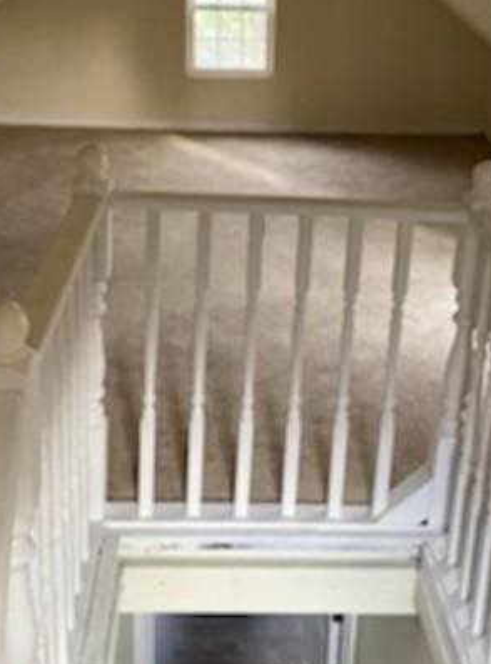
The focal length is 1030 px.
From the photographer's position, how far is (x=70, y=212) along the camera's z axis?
2257 mm

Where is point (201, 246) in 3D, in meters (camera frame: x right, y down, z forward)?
(-0.11, -0.21, 2.49)

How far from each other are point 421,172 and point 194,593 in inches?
176

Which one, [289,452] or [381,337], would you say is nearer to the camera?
[289,452]

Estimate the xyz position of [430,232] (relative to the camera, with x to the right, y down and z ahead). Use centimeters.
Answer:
(96, -52, 532)

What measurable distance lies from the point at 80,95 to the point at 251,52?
1327 mm

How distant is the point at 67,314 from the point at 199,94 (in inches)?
234

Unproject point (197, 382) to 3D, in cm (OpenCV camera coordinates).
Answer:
(-12, 13, 262)

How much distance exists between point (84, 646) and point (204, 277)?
2.87 feet

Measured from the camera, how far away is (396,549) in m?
2.73

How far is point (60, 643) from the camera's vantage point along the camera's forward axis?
194 cm

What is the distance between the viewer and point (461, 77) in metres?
7.66

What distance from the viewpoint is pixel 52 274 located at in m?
1.88

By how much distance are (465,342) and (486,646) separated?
0.71 meters

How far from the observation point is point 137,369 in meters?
3.47

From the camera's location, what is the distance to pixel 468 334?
2531mm

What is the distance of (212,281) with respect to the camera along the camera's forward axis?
4457 millimetres

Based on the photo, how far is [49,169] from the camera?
6373 mm

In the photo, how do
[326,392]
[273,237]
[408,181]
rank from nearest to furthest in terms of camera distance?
1. [326,392]
2. [273,237]
3. [408,181]

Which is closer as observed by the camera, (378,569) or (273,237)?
(378,569)

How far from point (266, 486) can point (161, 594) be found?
0.39 m

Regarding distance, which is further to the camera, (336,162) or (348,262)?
(336,162)

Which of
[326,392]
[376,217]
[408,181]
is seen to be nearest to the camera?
[376,217]
